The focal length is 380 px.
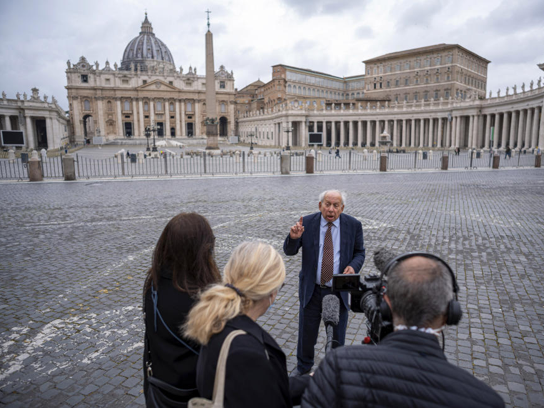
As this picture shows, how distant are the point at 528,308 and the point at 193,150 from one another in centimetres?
5006

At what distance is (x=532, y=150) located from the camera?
4170cm

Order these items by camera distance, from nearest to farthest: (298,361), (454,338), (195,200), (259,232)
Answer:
(298,361) → (454,338) → (259,232) → (195,200)

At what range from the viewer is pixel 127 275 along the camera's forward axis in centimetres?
628

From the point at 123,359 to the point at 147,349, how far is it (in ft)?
6.66

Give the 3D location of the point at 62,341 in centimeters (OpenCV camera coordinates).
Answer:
(-234, 154, 429)

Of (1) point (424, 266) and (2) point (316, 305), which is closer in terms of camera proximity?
(1) point (424, 266)

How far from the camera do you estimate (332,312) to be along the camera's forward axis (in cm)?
271

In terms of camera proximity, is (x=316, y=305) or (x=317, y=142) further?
(x=317, y=142)

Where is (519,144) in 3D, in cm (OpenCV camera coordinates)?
(3242, -776, 4918)

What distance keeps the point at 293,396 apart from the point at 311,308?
164cm

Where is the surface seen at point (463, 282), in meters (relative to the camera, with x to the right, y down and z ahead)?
(2.96, 1.21, 5.82)

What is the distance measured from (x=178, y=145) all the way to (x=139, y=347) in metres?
66.5

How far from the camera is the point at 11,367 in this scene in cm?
380

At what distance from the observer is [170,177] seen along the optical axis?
22300 millimetres

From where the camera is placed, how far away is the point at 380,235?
847cm

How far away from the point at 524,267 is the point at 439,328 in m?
6.19

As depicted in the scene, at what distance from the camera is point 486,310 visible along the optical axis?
4902mm

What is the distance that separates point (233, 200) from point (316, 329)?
10.2 m

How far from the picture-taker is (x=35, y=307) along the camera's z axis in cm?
511

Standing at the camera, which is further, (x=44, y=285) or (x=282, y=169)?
(x=282, y=169)

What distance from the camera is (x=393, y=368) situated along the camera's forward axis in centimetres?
137

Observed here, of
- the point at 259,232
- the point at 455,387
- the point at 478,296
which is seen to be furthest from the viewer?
the point at 259,232
